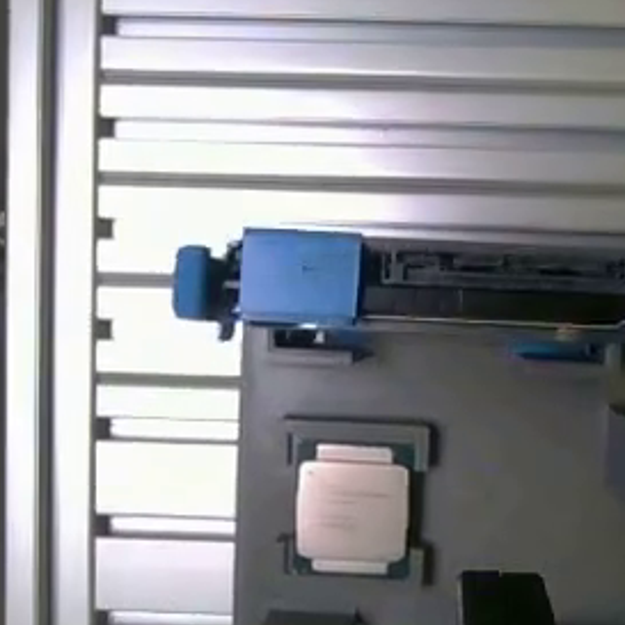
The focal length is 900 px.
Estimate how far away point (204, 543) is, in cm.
36.4
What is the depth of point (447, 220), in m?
0.356
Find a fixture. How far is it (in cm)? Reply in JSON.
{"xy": [541, 454], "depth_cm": 35.1}
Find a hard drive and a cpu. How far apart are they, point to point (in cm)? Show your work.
Hard drive: at (426, 282), depth ≈ 20.2 cm
Cpu: at (349, 507), depth ≈ 34.0 cm
Offset in the image plane ≈ 8.0 cm
Depth offset = 34.0 − 20.2 = 13.8 cm
Distance = √(offset in the image plane² + depth offset²) = √(8.0² + 13.8²) = 16.0 cm
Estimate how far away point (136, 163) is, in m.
0.358
